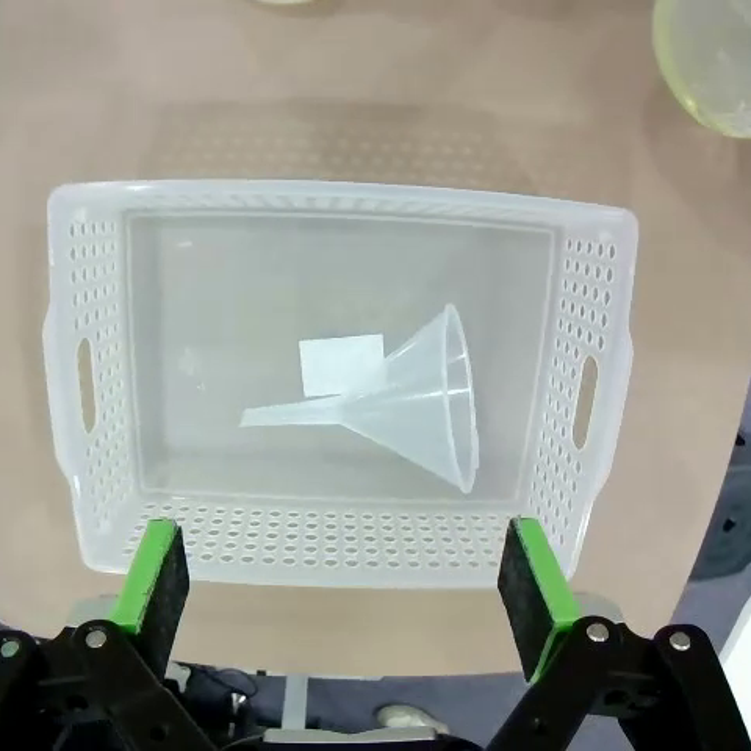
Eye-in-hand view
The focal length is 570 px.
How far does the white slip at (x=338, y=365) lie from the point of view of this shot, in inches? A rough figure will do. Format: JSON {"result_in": 14}
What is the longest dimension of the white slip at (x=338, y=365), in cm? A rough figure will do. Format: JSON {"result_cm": 5}
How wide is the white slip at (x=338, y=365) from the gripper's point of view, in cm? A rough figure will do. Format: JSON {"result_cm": 3}
